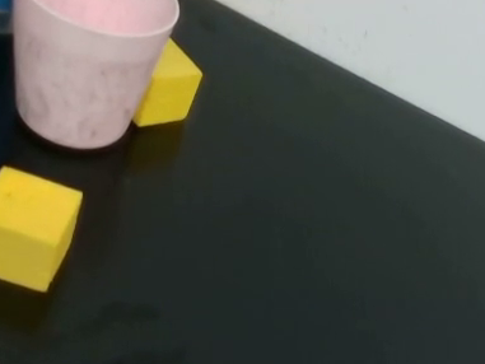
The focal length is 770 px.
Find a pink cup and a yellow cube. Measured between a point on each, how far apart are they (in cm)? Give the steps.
Pink cup: at (96, 14), depth ~ 45.8 cm
Yellow cube: at (22, 222), depth ~ 34.8 cm
Offset across the image ~ 12.7 cm
Depth offset = 45.8 - 34.8 = 11.0 cm
Total distance = sqrt(offset across the image**2 + depth offset**2) = sqrt(12.7**2 + 11.0**2) = 16.8 cm
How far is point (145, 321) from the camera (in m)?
0.388
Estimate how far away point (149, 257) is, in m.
0.417
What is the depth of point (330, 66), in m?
0.633
